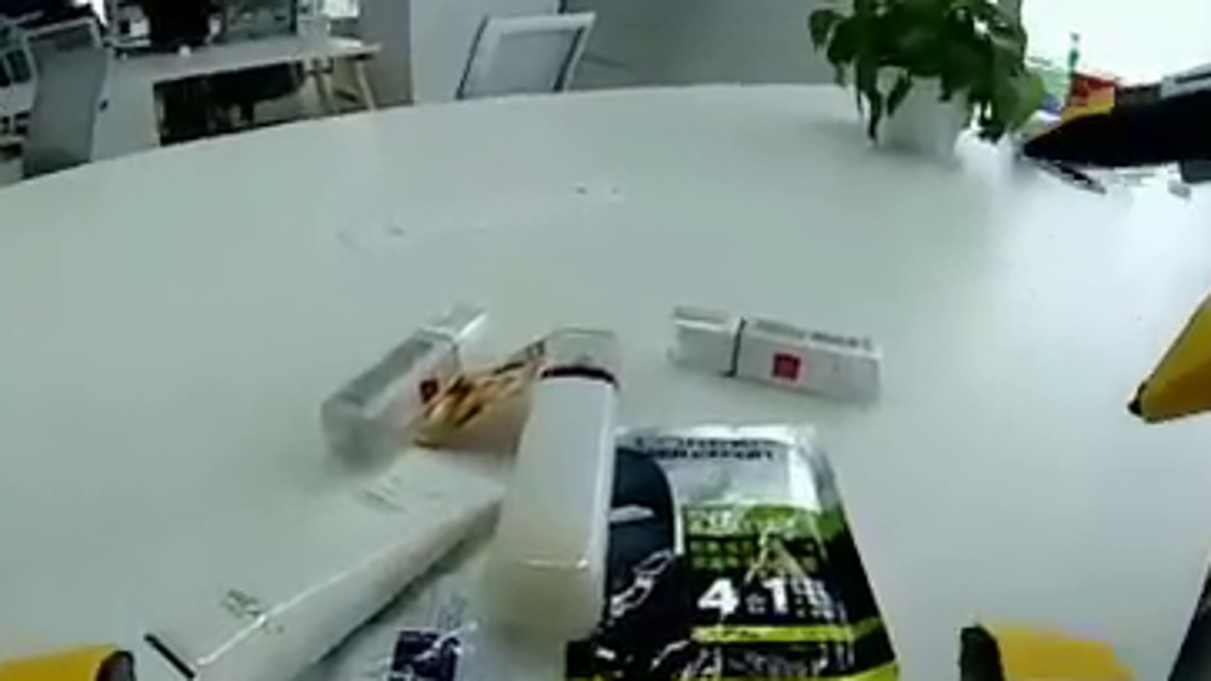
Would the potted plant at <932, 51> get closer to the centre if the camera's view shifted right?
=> yes
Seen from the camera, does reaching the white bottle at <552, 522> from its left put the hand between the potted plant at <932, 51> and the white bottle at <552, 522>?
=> no
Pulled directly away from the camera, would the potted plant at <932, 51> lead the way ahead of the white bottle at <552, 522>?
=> yes
